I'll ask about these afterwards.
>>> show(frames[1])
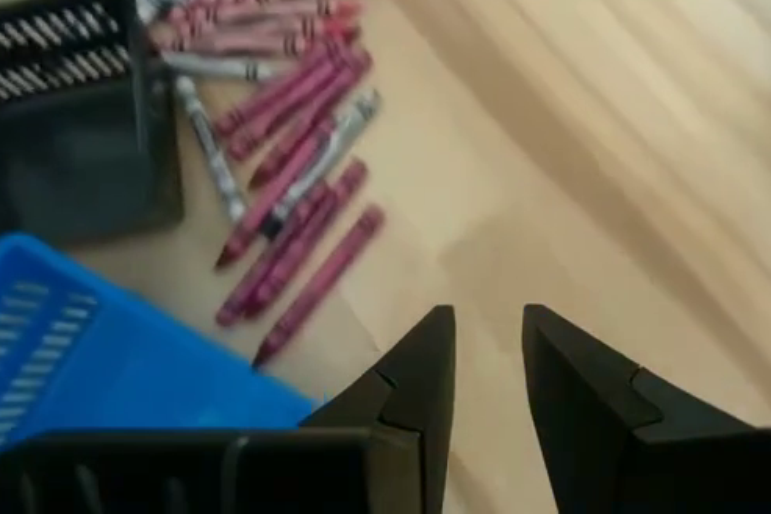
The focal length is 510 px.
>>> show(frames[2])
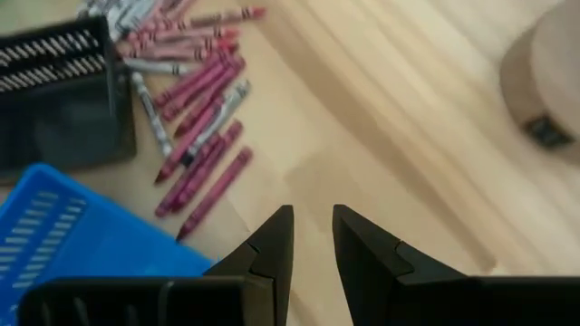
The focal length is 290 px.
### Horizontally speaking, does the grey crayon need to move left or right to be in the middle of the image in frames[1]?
right

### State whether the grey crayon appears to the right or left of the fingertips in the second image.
left

